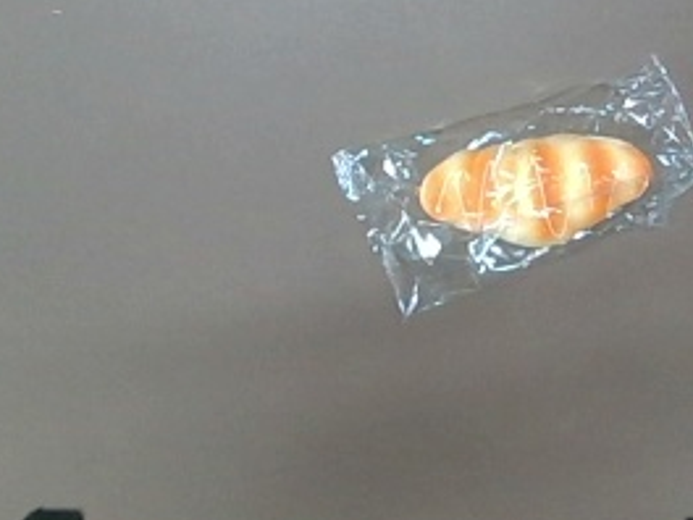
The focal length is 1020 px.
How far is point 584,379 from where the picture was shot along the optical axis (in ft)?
2.00

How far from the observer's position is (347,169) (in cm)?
60.0

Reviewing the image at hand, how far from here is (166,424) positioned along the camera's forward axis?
0.64 m

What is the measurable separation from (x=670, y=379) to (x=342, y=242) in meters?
0.21

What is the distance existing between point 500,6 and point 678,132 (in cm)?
12.9

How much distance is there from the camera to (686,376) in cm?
60.5

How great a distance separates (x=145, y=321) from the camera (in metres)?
0.63

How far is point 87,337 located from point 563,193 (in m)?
0.29

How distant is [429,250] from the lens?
602 millimetres

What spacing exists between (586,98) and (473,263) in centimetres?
11.8

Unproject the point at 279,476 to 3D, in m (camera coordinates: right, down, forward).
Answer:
(-0.038, 0.129, 0.637)

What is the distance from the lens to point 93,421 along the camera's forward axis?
25.21 inches

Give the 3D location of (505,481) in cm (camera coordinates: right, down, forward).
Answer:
(9.7, 13.3, 62.5)

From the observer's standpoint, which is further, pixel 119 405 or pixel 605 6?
pixel 119 405

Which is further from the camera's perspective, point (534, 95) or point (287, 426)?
point (287, 426)

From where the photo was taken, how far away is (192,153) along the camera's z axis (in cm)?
60.8

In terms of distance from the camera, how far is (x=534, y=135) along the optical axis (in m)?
0.58

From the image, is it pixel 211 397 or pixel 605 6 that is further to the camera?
pixel 211 397

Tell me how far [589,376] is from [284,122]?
23.7 centimetres

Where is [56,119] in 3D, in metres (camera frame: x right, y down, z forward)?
(-0.169, -0.084, 0.611)

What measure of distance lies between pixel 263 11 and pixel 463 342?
228 mm
